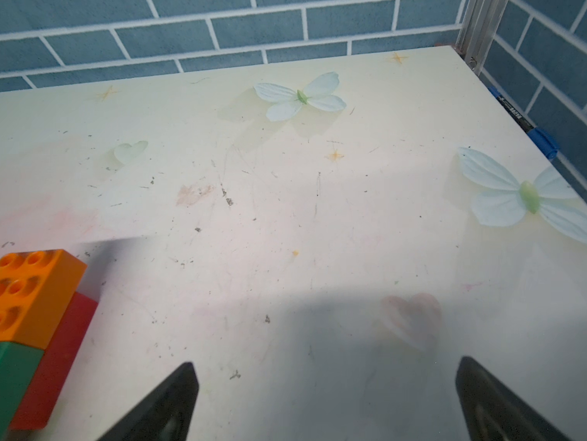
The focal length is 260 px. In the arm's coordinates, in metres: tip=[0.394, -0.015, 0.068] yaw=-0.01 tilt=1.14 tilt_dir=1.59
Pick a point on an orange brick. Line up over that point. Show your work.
Orange brick: at (21, 303)
Going straight down, the gripper lands at: (327, 393)
Gap right in the picture: about -0.153 m
Gap up in the picture: about 0.030 m
Picture right, in the arm's axes = (cos(yaw), sin(yaw)) = (cos(-0.01), sin(-0.01)) = (1.000, -0.010)
Picture up, in the arm's axes = (-sin(yaw), cos(yaw)) = (0.010, 1.000)
Move = gap right * picture right + gap up * picture up = -0.153 * (1.000, -0.010) + 0.030 * (0.010, 1.000) = (-0.153, 0.032) m
New position = tip + move = (0.394, -0.015) + (-0.153, 0.032) = (0.241, 0.017) m
Length of the move = sqrt((-0.153)^2 + 0.032^2) = 0.156 m
Lined up already (within 0.02 m)? 0.156 >= 0.02, so no
